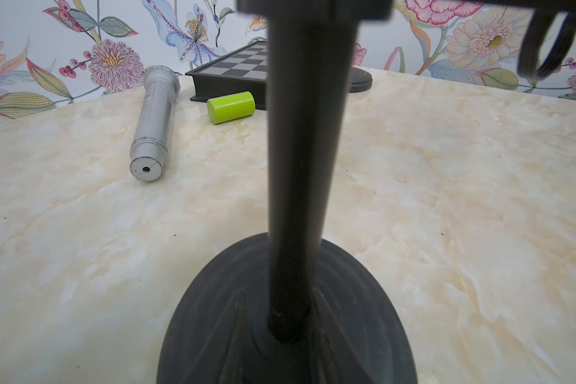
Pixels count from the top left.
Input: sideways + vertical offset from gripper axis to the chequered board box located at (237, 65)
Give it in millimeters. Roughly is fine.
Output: left by 69, up by 64
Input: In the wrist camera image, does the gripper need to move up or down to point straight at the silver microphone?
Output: up
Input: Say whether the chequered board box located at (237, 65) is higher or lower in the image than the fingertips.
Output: higher
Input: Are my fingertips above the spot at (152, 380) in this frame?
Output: yes
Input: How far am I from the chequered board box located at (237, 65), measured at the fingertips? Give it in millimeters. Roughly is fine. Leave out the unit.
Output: 378
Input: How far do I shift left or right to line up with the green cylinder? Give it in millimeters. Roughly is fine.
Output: left by 61
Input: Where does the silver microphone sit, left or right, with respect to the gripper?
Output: left
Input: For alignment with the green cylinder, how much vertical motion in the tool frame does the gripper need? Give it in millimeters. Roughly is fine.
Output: up by 25
